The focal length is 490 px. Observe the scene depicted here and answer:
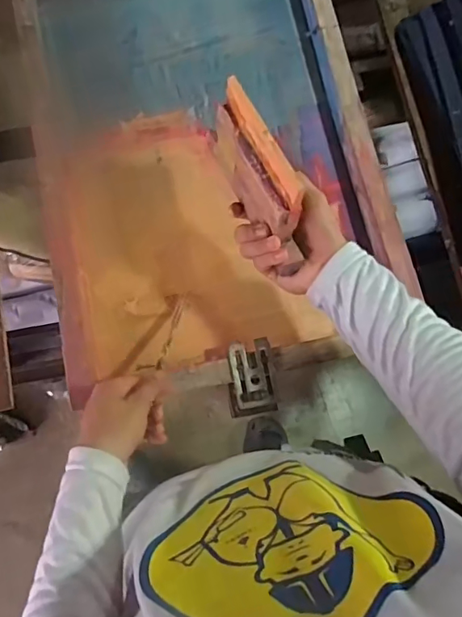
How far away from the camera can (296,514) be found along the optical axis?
1.191 feet

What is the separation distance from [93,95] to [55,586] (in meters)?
0.62

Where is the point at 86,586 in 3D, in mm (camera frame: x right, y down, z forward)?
(-118, 225, 385)

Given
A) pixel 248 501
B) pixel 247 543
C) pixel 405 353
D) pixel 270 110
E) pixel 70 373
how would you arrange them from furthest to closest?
pixel 270 110, pixel 70 373, pixel 405 353, pixel 248 501, pixel 247 543

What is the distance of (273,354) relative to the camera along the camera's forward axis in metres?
0.61

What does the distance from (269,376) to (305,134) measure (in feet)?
1.17

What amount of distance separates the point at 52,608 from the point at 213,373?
295 millimetres

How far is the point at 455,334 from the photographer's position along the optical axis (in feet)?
1.50

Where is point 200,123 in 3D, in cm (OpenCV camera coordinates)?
(-4.5, -26.7, 70.7)

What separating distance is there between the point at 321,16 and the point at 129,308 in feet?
1.68

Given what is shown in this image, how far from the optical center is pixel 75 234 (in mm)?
636

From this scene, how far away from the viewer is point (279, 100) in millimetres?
726

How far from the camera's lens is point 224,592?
29.9cm

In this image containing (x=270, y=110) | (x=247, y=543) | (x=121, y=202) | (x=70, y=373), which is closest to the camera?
(x=247, y=543)

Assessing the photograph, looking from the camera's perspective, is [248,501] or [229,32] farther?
[229,32]

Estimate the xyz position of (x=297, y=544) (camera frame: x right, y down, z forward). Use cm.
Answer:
(4.4, 15.8, 32.9)

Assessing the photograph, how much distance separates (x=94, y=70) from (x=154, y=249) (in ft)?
0.95

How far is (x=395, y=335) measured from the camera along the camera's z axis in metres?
0.46

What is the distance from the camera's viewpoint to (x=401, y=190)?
146.1cm

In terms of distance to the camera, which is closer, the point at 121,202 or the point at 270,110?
the point at 121,202

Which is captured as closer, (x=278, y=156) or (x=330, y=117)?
(x=278, y=156)

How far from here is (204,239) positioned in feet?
2.13

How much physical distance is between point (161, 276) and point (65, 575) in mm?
367
